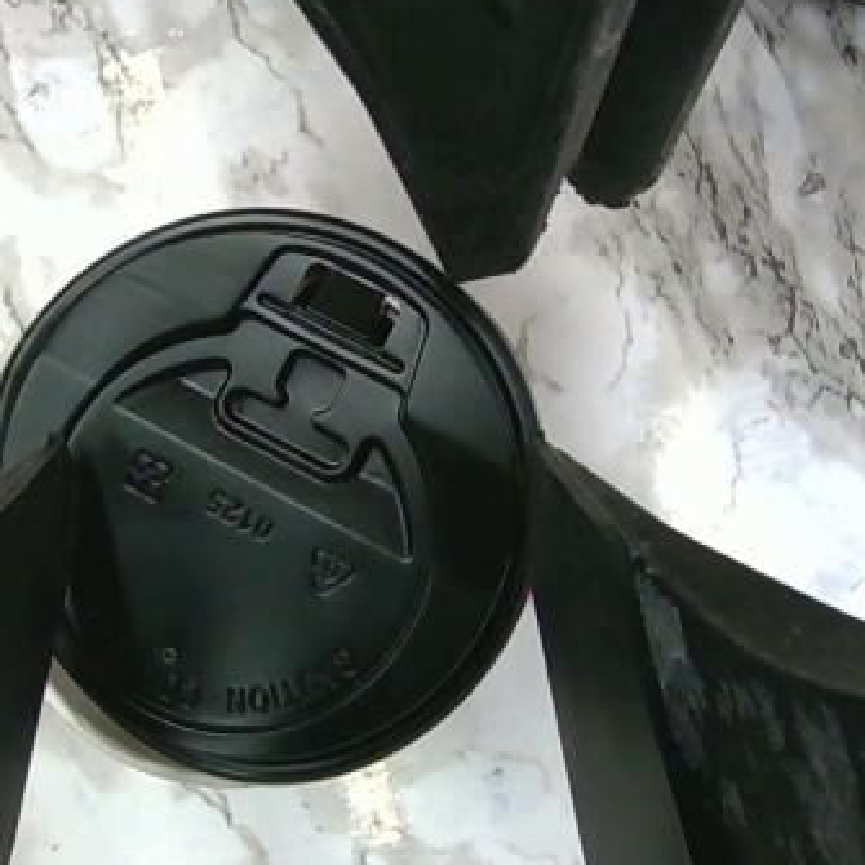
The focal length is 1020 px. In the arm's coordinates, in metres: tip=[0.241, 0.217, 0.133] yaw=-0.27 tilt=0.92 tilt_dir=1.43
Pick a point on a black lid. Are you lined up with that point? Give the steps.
Black lid: pixel (298, 427)
Going straight down, the gripper lands at: (298, 476)
Gap right in the image ≈ 0.000 m
Gap up in the image ≈ 0.007 m
Image right, in the arm's axes = (cos(yaw), sin(yaw)) = (cos(-0.27), sin(-0.27)) = (0.964, -0.267)
Image up, in the arm's axes = (-sin(yaw), cos(yaw)) = (0.267, 0.964)
Move = gap right * image right + gap up * image up = 0.000 * (0.964, -0.267) + 0.007 * (0.267, 0.964) = (0.002, 0.007) m
Target = tip + move = (0.241, 0.217) + (0.002, 0.007) = (0.243, 0.224) m
Distance to move = sqrt(0.002^2 + 0.007^2) = 0.007 m
Lined up (within 0.02 m)? 0.007 < 0.02, so yes
